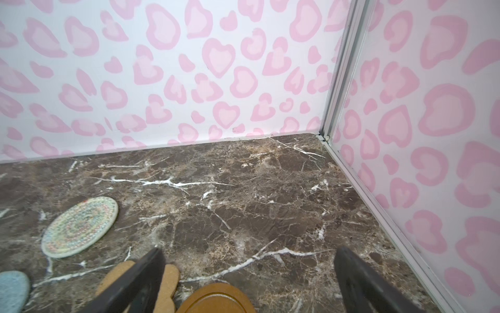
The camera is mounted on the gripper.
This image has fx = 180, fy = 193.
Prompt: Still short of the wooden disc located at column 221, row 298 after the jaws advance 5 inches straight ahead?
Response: nope

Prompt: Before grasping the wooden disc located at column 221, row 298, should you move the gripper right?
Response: nope

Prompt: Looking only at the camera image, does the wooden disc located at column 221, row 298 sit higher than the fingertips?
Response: nope

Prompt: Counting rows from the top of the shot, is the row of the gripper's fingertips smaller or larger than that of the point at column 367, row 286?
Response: smaller

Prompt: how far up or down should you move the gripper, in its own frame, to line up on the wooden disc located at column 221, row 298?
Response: down 6.2 inches

